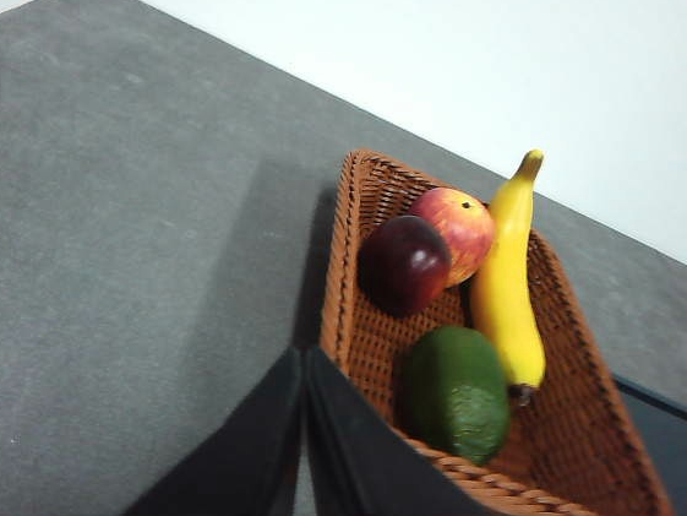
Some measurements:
How far the fingers are from the banana?
A. 32.2 centimeters
B. 10.3 centimeters
C. 18.2 centimeters

A

How far the fingers are from the dark red-purple fruit?
A. 164.2 centimeters
B. 25.1 centimeters
C. 87.8 centimeters
D. 47.0 centimeters

B

How far the fingers are from the red apple?
A. 30.7 centimeters
B. 20.2 centimeters

A

How far the fingers are from the dark green avocado?
A. 39.5 centimeters
B. 19.0 centimeters

B

How far the fingers are from the brown wicker basket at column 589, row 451?
A. 27.8 centimeters
B. 18.3 centimeters

A

